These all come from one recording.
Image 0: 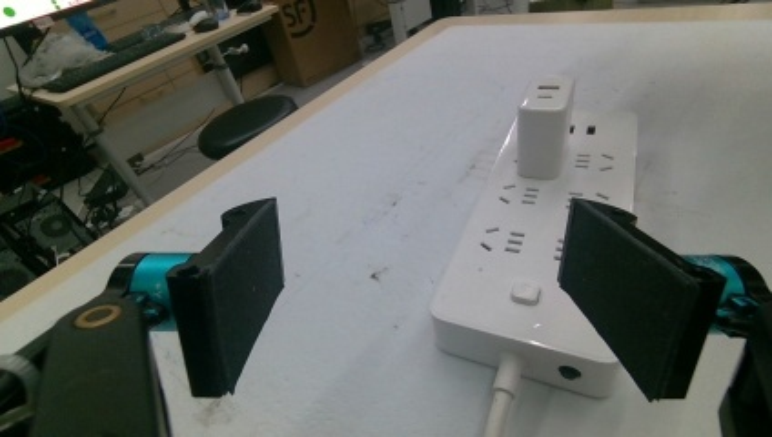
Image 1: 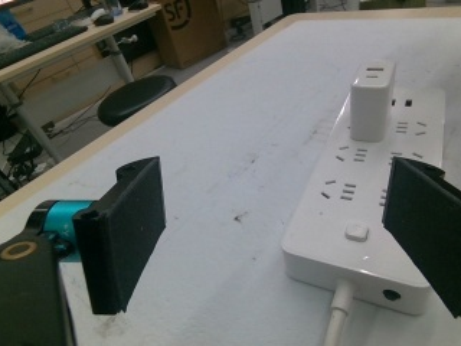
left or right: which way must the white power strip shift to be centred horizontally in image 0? Left
